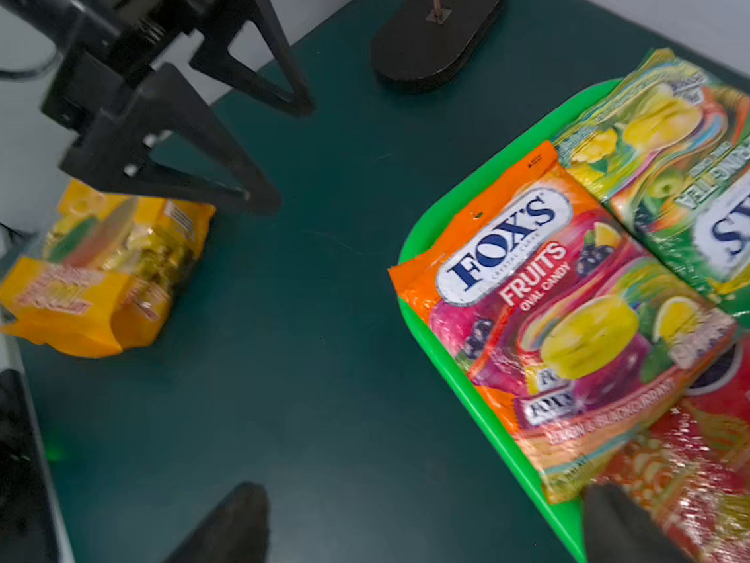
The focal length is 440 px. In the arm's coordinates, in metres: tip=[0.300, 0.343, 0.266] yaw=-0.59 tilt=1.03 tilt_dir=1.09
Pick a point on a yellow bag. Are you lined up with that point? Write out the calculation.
Yellow bag: pixel (89, 288)
Spot straight below the gripper: (478, 544)
Offset right in the picture ≈ -0.343 m
Offset up in the picture ≈ 0.185 m
Picture right, in the arm's axes = (cos(yaw), sin(yaw)) = (cos(-0.59), sin(-0.59)) = (0.831, -0.556)
Picture up, in the arm's axes = (-sin(yaw), cos(yaw)) = (0.556, 0.831)
Move = offset right × picture right + offset up × picture up = -0.343 × (0.831, -0.556) + 0.185 × (0.556, 0.831) = (-0.182, 0.344) m
Goal = tip + move = (0.300, 0.343) + (-0.182, 0.344) = (0.118, 0.687) m
Distance to move = √((-0.182)² + 0.344²) = 0.389 m
Lined up (within 0.02 m)? 0.389 ≥ 0.02, so no
